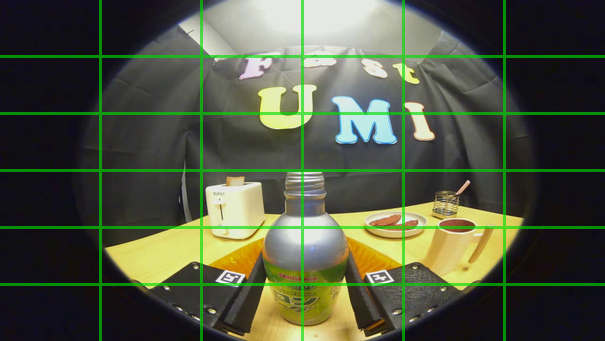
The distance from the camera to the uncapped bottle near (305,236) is 9.0 cm.
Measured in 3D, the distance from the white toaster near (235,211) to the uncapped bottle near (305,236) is 30.6 cm.
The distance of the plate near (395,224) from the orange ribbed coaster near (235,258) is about 46.3 cm.
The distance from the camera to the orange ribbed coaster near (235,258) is 9.4 cm.
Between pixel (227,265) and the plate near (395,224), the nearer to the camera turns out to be pixel (227,265).
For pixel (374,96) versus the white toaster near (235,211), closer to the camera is the white toaster near (235,211).
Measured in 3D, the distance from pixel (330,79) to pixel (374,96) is 26.9 cm.
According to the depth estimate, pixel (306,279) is 8.0 cm from the camera.
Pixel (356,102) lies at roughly 68.7 cm from the camera.
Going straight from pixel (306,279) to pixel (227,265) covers 5.7 cm.
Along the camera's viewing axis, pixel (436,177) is 66.3 cm out.
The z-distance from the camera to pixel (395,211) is 47.5 cm.
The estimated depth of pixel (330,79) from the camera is 69.9 cm.
